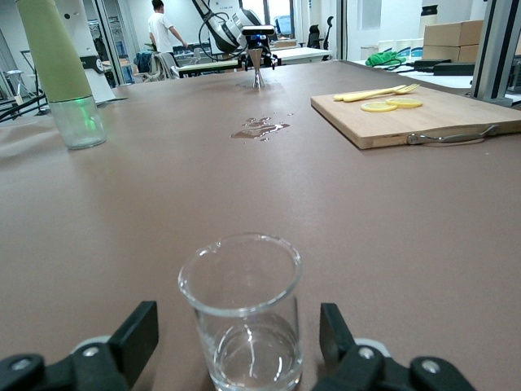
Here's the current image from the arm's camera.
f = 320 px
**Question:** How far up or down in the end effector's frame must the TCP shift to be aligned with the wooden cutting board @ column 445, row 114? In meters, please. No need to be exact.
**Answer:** Up: 0.14 meters

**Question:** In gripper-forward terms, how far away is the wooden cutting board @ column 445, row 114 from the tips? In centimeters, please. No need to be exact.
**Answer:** 30 centimeters

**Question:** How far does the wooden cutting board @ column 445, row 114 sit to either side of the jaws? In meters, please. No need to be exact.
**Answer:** Right: 0.28 meters

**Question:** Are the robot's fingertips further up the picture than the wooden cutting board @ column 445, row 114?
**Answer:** No

